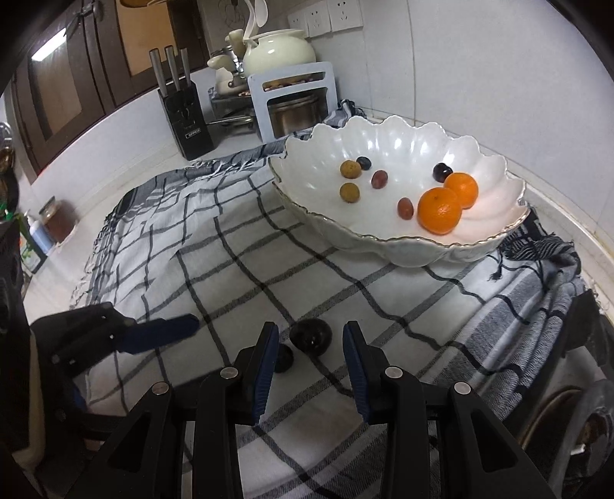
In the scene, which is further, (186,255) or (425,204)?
(186,255)

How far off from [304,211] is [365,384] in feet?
0.426

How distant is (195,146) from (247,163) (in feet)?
0.793

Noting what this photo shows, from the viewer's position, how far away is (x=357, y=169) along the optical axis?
0.288 m

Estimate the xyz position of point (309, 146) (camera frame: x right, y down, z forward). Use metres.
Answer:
(-0.002, -0.157, 0.287)

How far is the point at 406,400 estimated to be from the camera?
0.061 m

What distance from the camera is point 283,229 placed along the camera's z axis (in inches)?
9.94

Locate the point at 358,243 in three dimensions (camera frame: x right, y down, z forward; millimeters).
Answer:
(33, -14, 160)

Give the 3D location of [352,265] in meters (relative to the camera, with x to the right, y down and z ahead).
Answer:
(0.037, 0.001, 0.210)

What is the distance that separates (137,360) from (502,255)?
37.9cm

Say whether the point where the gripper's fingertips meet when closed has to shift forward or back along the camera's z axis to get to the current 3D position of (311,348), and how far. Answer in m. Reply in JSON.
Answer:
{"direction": "forward", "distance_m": 0.020}

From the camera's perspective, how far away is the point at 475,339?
5.15 inches

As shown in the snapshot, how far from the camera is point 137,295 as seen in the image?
8.78 inches

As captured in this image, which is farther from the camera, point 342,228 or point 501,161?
point 501,161

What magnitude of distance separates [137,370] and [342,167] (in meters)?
0.334

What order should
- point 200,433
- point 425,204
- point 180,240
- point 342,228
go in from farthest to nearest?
point 180,240 → point 425,204 → point 342,228 → point 200,433

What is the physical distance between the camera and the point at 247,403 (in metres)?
0.066

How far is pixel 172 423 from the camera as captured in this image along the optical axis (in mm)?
53

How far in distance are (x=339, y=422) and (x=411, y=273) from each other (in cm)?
13.4

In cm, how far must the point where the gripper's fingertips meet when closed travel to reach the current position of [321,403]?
5.4

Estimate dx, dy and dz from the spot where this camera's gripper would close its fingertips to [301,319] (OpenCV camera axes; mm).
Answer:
(-9, 7, 52)

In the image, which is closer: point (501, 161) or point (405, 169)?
point (501, 161)

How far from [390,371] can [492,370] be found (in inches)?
4.29

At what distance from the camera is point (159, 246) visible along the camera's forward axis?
28.3cm

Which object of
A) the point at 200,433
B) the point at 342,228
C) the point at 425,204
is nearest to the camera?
the point at 200,433

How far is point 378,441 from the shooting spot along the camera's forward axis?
0.340ft

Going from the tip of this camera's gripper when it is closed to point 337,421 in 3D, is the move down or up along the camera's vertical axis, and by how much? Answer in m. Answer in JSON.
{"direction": "down", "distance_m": 0.063}
